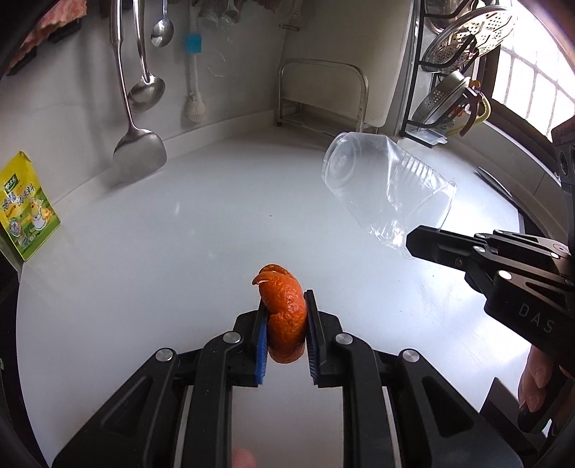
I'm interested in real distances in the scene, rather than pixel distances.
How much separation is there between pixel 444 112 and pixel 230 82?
42.0cm

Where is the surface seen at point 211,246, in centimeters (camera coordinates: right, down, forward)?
(-8.2, 0.6, 22.7)

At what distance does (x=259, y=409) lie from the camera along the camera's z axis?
12.4 centimetres

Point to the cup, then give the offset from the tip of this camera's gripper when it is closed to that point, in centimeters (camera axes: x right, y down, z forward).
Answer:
(388, 190), offset (6.8, -6.8, 0.3)

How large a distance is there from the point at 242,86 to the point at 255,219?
32.2cm

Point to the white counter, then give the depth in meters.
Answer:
(162, 252), 0.218 meters

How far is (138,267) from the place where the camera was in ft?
0.66

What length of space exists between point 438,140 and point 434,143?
0.05m

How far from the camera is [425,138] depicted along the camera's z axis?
36.4 cm

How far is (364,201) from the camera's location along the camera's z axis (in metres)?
0.14

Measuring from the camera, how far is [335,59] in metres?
0.29

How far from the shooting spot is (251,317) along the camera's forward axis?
9.6 centimetres

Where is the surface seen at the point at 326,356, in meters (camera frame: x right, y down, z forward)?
(0.015, 0.044, 0.074)

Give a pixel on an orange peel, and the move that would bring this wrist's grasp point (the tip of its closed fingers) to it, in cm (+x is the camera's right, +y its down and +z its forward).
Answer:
[284,316], offset (-0.1, -0.2, -3.8)

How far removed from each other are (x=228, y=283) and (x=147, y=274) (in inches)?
3.67

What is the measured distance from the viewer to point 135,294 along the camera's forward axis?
180 millimetres

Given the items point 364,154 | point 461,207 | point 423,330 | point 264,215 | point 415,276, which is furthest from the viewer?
point 461,207

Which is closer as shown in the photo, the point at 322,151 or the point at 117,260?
the point at 117,260

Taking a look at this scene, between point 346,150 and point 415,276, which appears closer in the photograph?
point 346,150

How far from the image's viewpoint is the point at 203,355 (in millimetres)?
67
